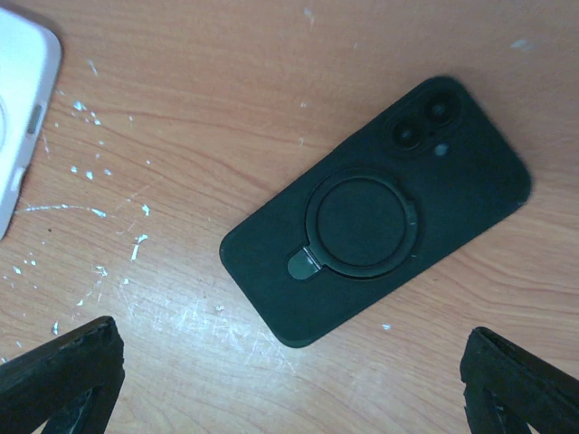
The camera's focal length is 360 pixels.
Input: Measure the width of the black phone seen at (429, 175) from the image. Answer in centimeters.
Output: 7.4cm
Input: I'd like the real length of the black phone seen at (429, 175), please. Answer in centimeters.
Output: 14.8cm
